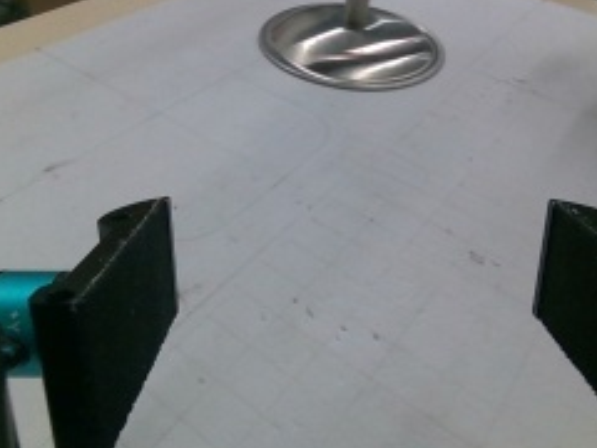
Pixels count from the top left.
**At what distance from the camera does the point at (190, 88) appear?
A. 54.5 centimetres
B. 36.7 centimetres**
B

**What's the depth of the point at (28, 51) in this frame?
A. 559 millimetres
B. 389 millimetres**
B

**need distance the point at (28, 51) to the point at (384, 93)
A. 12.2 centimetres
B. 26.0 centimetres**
B

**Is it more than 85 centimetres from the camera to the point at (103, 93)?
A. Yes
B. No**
B

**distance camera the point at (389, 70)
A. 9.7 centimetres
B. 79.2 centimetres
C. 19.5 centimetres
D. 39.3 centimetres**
D

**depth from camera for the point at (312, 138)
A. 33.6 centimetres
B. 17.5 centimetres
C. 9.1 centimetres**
A

